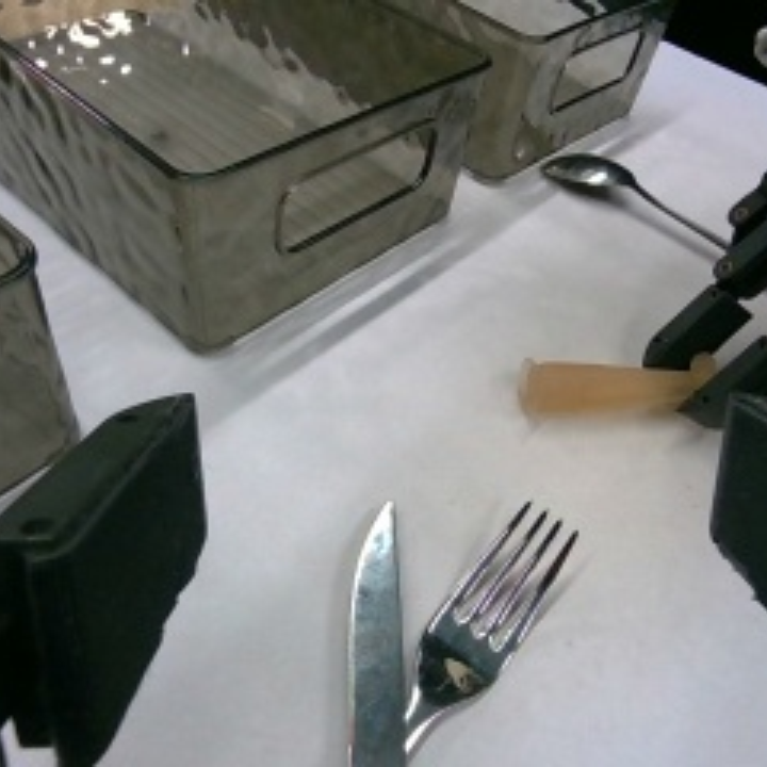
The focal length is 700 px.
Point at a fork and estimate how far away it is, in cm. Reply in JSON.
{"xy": [484, 621], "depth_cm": 20.4}
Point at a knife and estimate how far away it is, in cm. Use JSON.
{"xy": [375, 605], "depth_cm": 20.0}
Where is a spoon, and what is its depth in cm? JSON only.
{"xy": [583, 170], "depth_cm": 37.0}
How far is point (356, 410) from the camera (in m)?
0.250
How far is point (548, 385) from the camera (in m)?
0.257
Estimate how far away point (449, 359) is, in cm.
27.4
